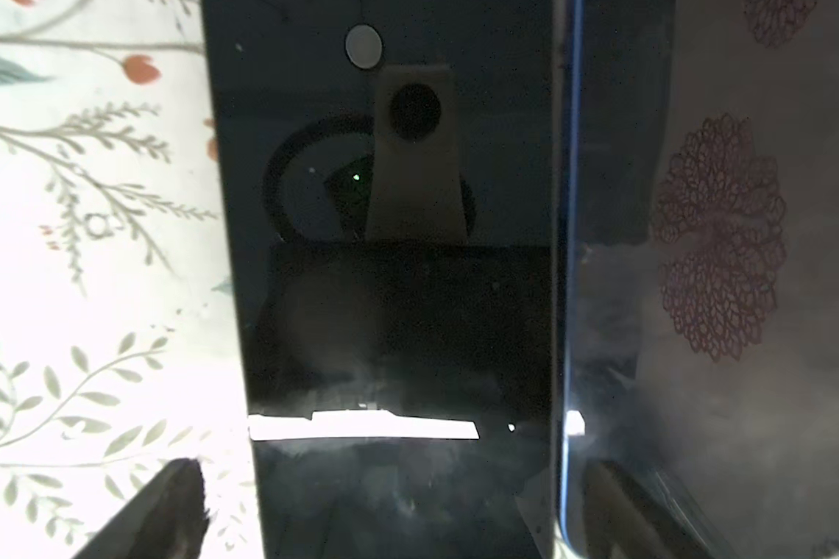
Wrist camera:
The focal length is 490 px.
Getting the fingertips onto the blue-cased phone at column 746, row 207 requires moving 3.0 in right, 1.6 in up and 1.3 in forward.
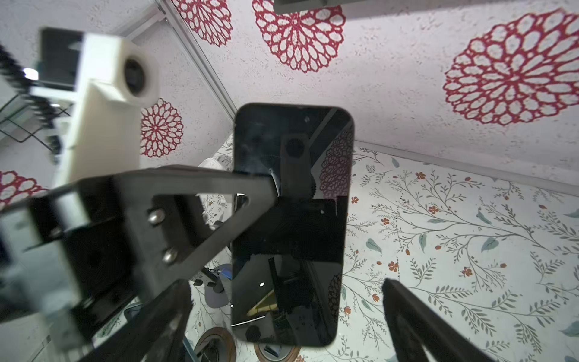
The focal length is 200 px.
Getting the fingertips onto the raised phone at column 291, row 226 requires moving 0.1 in right, 0.2 in up and 1.6 in forward.
